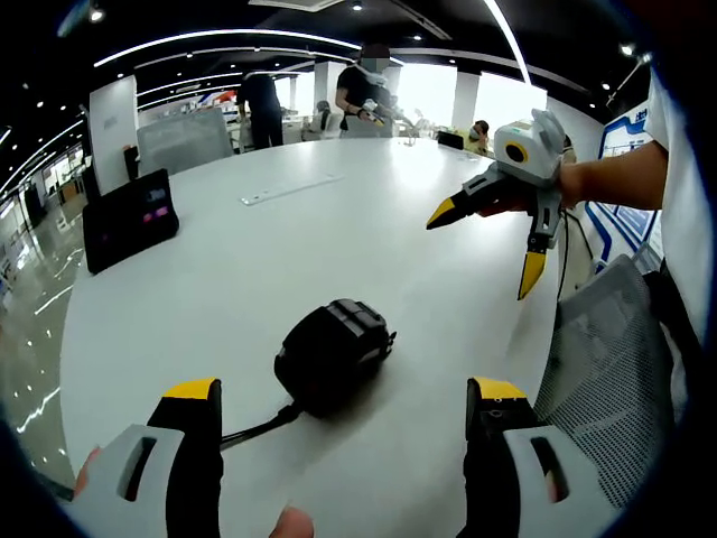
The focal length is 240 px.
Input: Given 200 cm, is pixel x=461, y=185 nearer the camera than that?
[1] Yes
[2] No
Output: 1
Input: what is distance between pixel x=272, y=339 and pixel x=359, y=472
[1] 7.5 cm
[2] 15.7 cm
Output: 2
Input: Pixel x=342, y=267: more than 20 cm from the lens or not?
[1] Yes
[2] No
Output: 1
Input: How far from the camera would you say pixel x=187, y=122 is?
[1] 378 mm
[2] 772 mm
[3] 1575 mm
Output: 2
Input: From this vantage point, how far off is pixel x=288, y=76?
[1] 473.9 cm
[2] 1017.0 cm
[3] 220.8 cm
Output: 1
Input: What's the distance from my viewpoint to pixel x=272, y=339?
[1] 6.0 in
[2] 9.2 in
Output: 2
